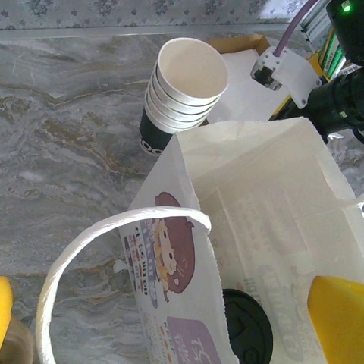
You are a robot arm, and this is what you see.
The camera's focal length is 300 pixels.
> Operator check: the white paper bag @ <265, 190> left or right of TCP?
I'm going with right.
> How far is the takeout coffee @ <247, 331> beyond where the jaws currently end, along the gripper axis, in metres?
Roughly 0.132 metres.
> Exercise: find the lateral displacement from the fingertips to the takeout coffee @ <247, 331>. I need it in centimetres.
Just about 8.8 centimetres to the right.
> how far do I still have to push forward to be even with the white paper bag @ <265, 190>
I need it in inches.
Around 7.3 inches forward.
